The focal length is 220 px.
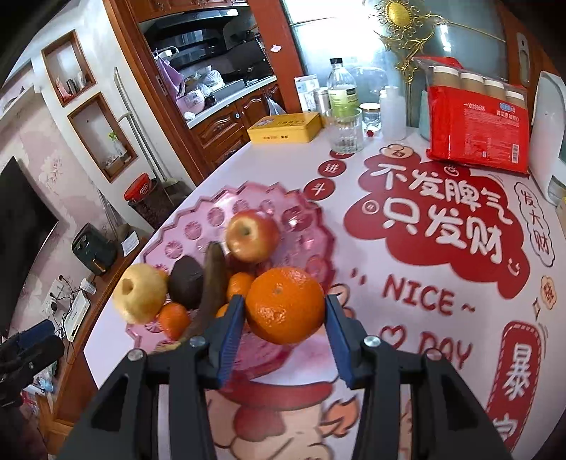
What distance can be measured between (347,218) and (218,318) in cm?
25.6

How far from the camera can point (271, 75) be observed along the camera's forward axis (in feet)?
5.338

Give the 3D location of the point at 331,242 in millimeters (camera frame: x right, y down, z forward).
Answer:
(45, -1, 201)

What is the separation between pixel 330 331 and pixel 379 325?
0.137m

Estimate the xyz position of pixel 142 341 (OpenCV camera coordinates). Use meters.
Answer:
(-0.164, 0.114, 0.191)

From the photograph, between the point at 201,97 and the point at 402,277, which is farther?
the point at 201,97

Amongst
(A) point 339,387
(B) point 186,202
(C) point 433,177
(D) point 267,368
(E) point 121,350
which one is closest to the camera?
(D) point 267,368

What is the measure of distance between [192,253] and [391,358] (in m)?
0.307

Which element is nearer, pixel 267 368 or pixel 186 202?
pixel 267 368

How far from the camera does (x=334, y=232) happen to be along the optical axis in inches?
11.74

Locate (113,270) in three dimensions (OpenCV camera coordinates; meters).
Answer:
(-1.054, 0.166, 1.017)

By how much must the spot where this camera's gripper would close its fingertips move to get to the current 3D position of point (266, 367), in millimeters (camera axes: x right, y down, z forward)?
(-15, 58, 16)

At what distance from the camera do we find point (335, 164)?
403 millimetres

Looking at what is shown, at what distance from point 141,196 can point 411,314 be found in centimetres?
134.5

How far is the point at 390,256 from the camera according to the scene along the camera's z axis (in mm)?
250

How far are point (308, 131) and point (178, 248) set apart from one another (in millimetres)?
393

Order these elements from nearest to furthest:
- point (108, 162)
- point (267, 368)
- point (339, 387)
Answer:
point (267, 368)
point (339, 387)
point (108, 162)

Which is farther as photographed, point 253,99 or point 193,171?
point 253,99

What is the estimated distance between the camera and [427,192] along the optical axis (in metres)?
0.296

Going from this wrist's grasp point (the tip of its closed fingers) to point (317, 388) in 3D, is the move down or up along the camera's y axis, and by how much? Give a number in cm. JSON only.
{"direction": "down", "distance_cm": 10.9}

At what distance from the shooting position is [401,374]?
2.49 inches

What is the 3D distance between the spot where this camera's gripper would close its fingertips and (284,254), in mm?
144

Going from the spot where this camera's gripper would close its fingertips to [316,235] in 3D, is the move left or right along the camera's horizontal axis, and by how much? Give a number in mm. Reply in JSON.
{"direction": "right", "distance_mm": 32}

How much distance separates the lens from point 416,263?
9.15 inches

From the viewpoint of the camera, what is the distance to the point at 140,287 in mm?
187

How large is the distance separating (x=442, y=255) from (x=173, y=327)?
334mm

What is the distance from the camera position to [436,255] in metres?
0.229
